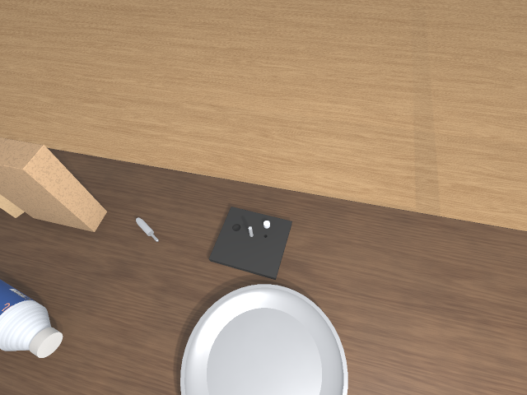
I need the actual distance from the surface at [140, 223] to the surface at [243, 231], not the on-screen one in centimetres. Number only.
15.7
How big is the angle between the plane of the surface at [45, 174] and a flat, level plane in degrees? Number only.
90
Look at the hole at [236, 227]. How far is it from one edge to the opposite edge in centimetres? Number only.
1.3
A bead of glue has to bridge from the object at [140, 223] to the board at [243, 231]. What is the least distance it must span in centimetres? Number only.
8.4
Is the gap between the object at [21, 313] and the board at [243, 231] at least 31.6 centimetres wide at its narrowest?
no
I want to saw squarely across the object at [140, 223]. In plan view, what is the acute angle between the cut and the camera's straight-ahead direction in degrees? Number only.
44
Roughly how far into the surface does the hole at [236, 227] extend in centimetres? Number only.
0.6
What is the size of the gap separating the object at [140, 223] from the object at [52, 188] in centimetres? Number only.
5.6
